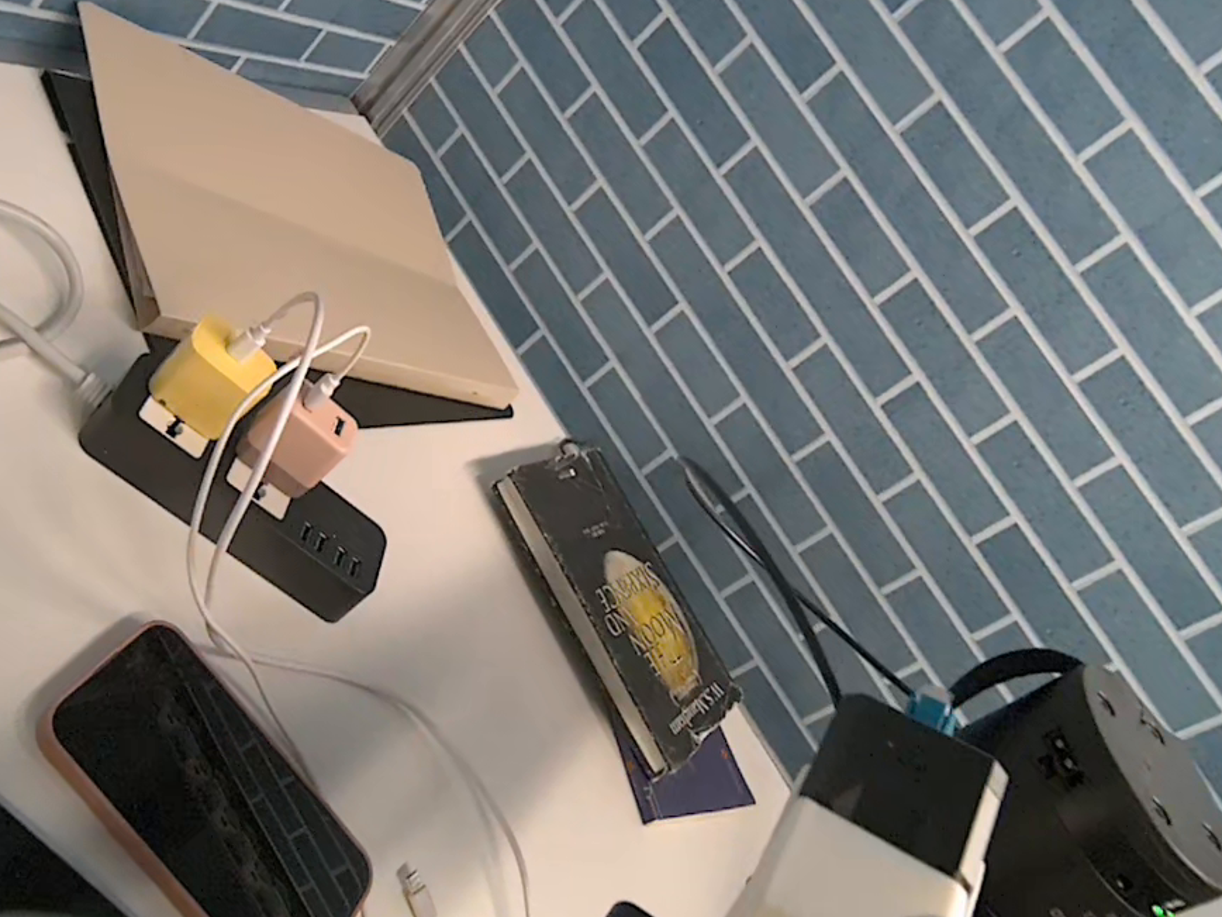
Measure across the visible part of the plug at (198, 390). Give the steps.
True size ≈ 6.2 cm
Edges: (166, 435), (241, 331)
Size in the image = √((241 - 166)² + (435 - 331)²) = 128 px
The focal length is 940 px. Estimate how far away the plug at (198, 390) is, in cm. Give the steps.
Depth = focal length × true size / size in the image = 940 × 6.2 / 128 = 45.5 cm
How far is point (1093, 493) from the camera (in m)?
0.691
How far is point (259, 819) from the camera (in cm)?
39.8
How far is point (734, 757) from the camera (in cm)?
72.2
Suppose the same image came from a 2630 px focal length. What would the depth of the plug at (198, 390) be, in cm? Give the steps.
Depth = focal length × true size / size in the image = 2630 × 6.2 / 128 = 127.4 cm
